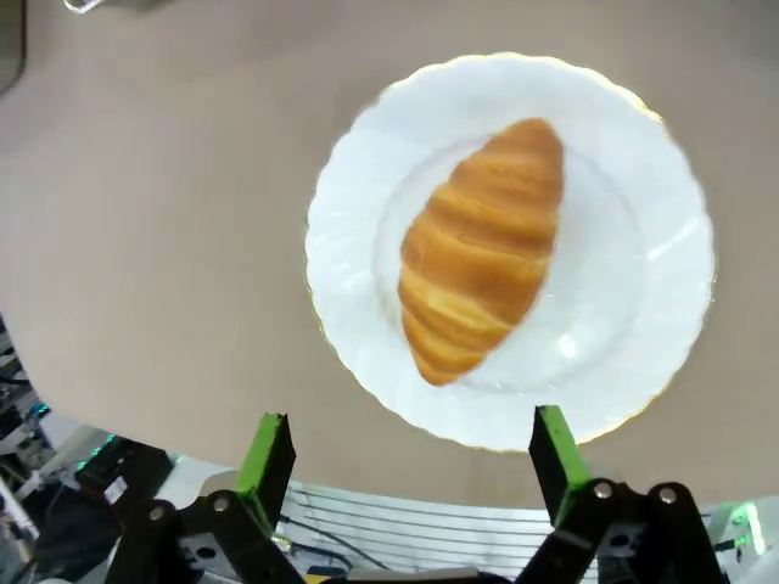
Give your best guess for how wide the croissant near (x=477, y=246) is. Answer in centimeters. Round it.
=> I'd put it at 6 cm.
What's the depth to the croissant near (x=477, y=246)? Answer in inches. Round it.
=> 7 in from the camera.
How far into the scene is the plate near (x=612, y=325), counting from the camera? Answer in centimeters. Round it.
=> It's 22 cm away.
